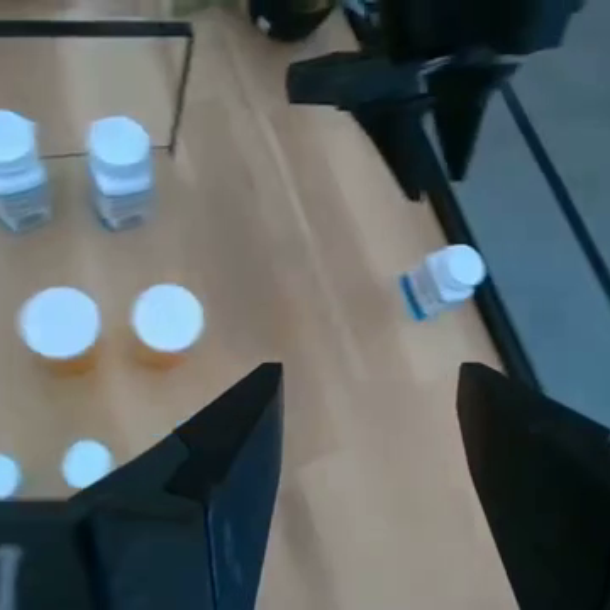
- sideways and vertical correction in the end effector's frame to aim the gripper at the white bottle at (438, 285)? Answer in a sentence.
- In the gripper frame, pointing the fingers straight at the white bottle at (438, 285) calls for a shift of 10.3 cm right and 10.0 cm down.
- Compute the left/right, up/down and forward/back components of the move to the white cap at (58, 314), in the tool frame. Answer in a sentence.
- In the end effector's own frame, reaching the white cap at (58, 314) takes a move of 16.1 cm left, 6.5 cm down and 20.8 cm forward.
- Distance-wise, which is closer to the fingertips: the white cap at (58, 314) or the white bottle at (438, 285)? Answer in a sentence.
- Of the white cap at (58, 314) and the white bottle at (438, 285), the manipulator's fingertips sit nearer to the white cap.
